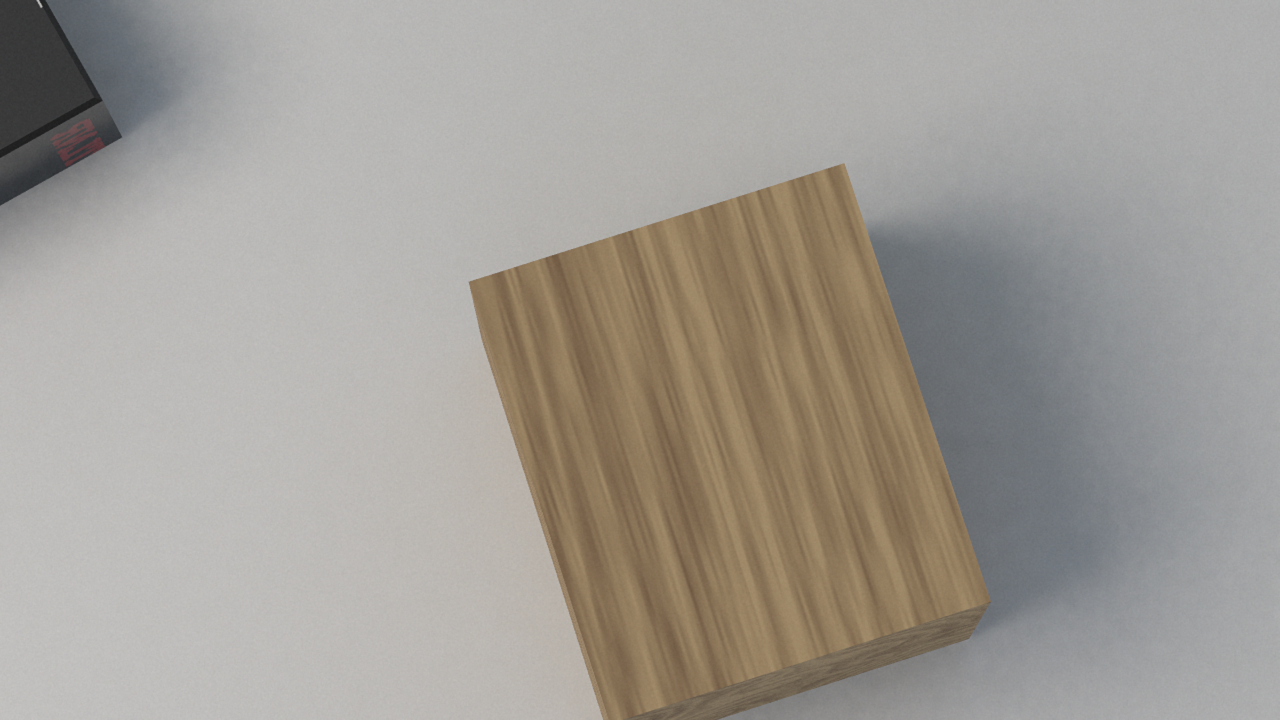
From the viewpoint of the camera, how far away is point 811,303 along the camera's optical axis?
0.620m

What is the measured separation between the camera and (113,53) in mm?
672

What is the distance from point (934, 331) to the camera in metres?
0.665

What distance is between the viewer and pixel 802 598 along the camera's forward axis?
0.614 m

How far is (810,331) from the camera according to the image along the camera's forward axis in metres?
0.619

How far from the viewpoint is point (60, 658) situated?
65.8 centimetres

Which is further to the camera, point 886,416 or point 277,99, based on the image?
point 277,99

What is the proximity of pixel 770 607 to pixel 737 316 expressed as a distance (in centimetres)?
3.8

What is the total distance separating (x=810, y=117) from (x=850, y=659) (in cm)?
8.3

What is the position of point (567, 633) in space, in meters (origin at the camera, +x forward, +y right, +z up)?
(0.658, -0.010, -0.037)

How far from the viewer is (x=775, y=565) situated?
61.5 centimetres

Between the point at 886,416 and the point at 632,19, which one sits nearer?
the point at 886,416

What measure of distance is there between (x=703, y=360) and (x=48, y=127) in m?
0.096

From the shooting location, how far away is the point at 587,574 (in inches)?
24.19

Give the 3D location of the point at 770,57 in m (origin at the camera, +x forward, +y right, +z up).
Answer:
(0.671, 0.018, 0.042)

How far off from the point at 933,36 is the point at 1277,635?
0.096 meters
